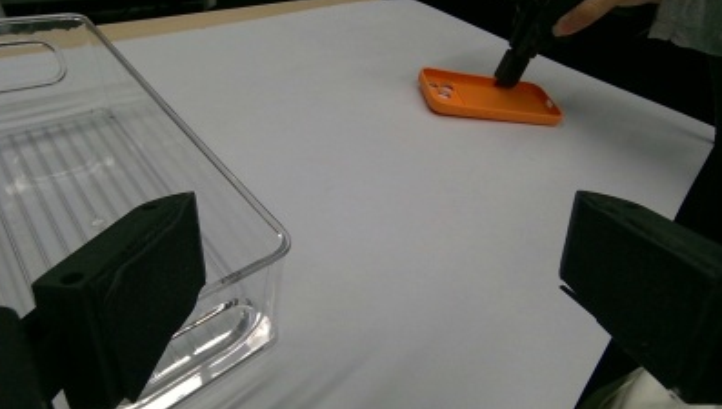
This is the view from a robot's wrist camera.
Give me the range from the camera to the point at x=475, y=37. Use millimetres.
607 mm.
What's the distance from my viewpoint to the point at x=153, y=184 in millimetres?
268 mm.
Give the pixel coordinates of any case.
x=482, y=99
